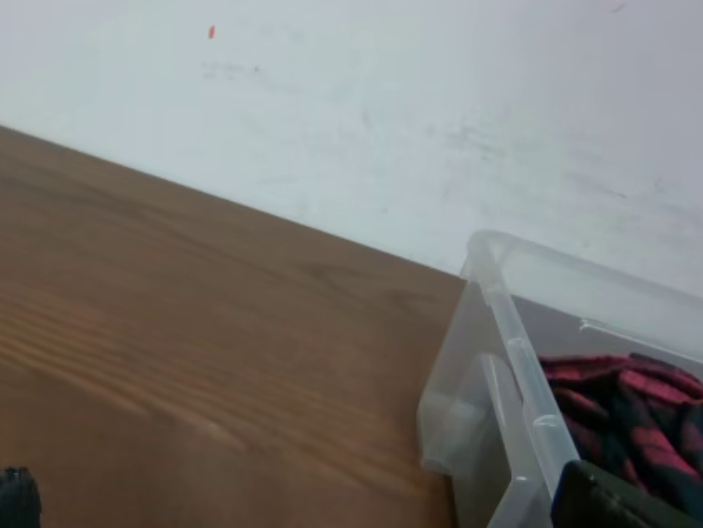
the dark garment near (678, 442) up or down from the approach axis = down
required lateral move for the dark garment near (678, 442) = right
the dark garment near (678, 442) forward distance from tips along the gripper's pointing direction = 135 millimeters
